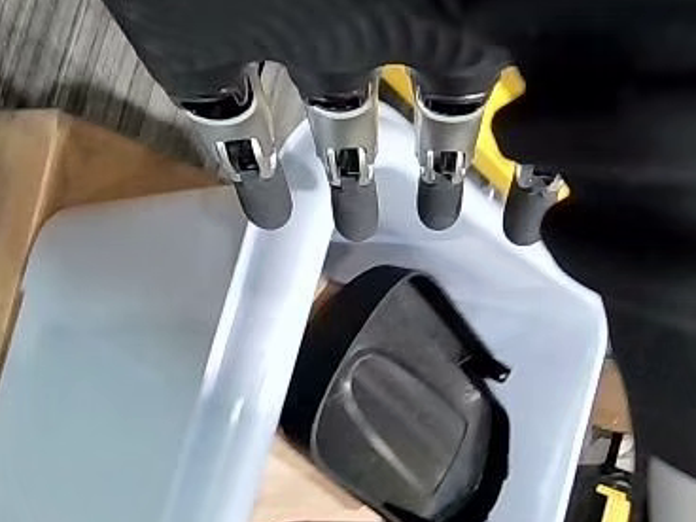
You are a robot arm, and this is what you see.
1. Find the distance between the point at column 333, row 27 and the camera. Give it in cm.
Relative to the camera, the point at column 333, row 27 sits at a depth of 8.7 cm.
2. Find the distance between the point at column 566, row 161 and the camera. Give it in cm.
Relative to the camera, the point at column 566, row 161 sits at a depth of 6.2 cm.
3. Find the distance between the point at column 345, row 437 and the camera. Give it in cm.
Relative to the camera, the point at column 345, row 437 sits at a depth of 33.1 cm.
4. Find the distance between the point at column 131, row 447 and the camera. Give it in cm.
Relative to the camera, the point at column 131, row 447 sits at a depth of 24.3 cm.
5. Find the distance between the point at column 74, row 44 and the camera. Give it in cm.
Relative to the camera, the point at column 74, row 44 sits at a depth of 55.8 cm.
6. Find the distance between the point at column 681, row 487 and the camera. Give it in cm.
Relative to the camera, the point at column 681, row 487 sits at a depth of 6.1 cm.
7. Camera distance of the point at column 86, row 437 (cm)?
Relative to the camera, the point at column 86, row 437 sits at a depth of 28.7 cm.
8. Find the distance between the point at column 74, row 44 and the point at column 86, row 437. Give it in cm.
The point at column 86, row 437 lies at a distance from the point at column 74, row 44 of about 39.4 cm.
